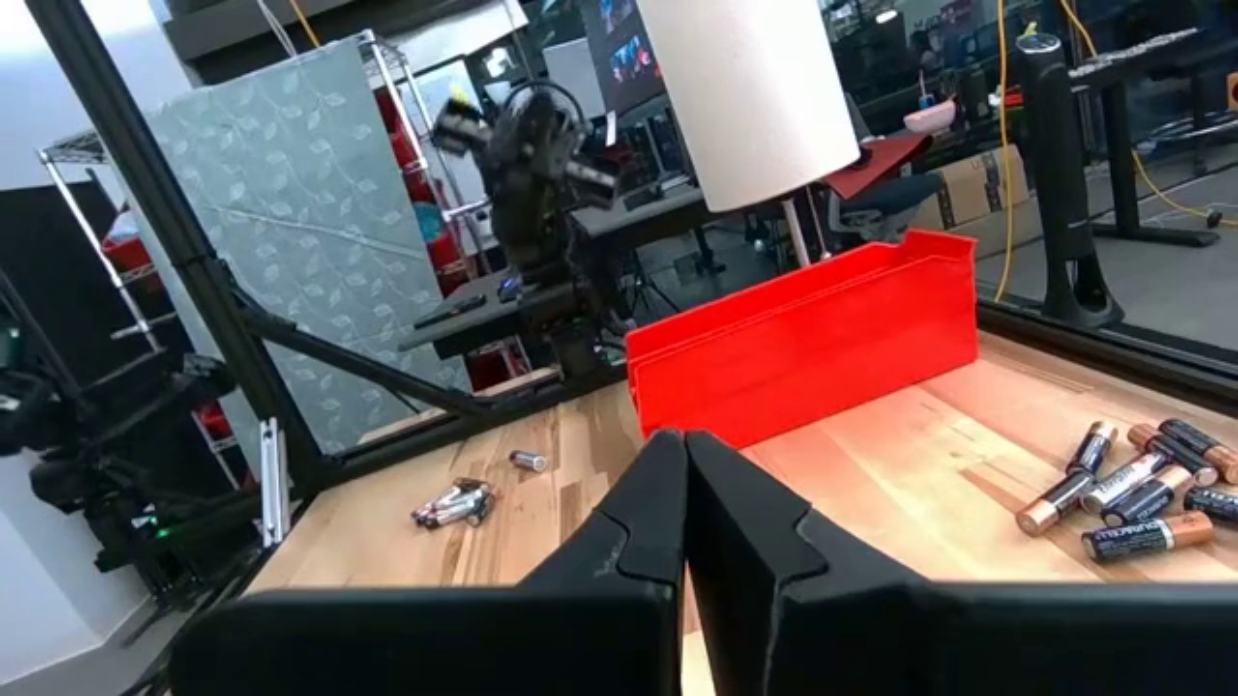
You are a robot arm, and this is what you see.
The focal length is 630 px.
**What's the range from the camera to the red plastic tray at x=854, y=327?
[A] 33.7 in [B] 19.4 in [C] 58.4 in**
B

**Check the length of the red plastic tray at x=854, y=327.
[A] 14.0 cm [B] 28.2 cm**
B

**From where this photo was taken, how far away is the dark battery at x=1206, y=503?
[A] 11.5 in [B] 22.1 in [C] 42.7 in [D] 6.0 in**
A

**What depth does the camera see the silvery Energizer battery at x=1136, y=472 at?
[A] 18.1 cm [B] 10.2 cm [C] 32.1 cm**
C

